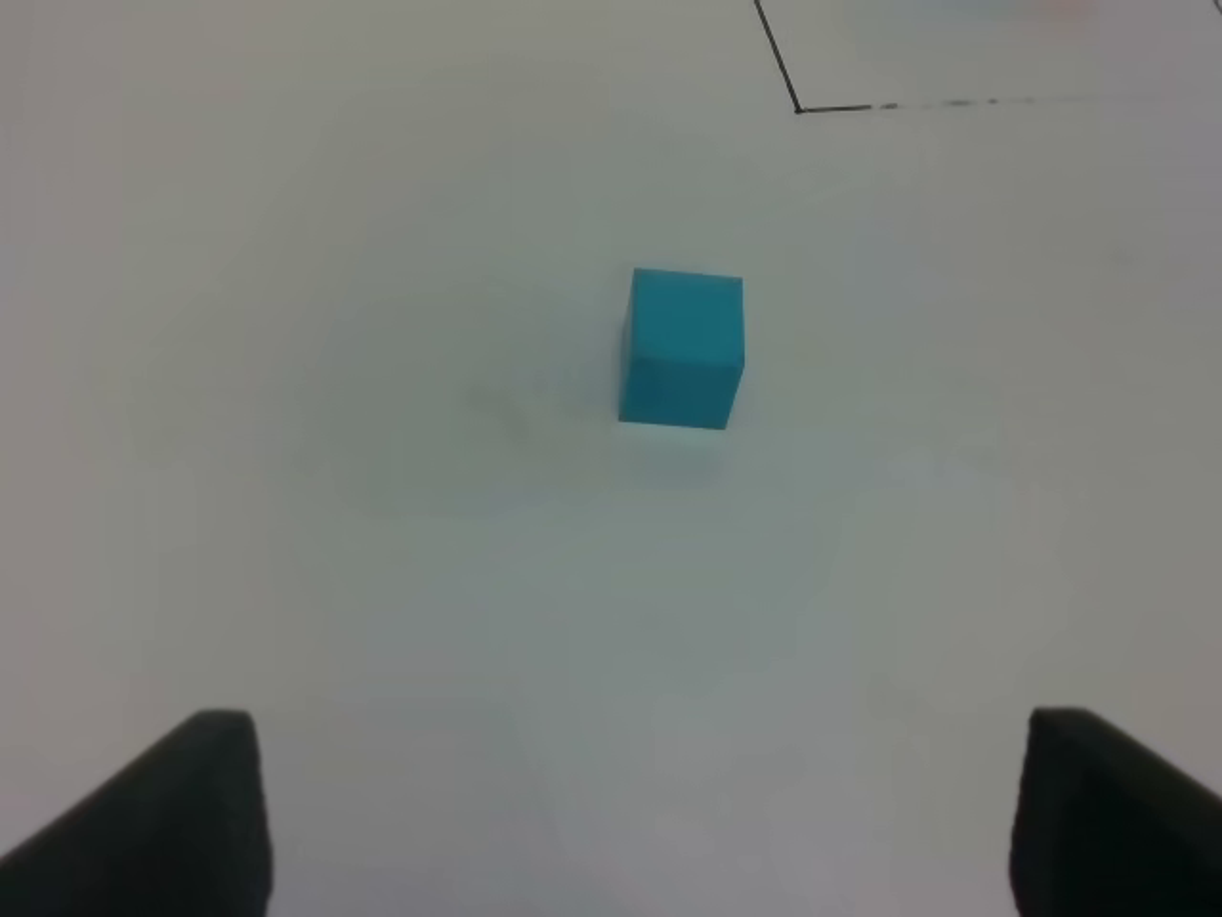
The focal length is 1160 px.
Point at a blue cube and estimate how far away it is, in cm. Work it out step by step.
Pixel: (684, 346)
Edge pixels: (677, 427), (690, 275)
Apparent size = √((690 - 677)² + (427 - 275)²) = 153 px
Actual size ≈ 5.6 cm
Distance from the camera = focal length · actual size / apparent size = 1160 · 5.6 / 153 = 42.5 cm
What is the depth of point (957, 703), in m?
0.373
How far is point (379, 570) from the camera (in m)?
0.387
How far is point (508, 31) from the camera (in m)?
0.544
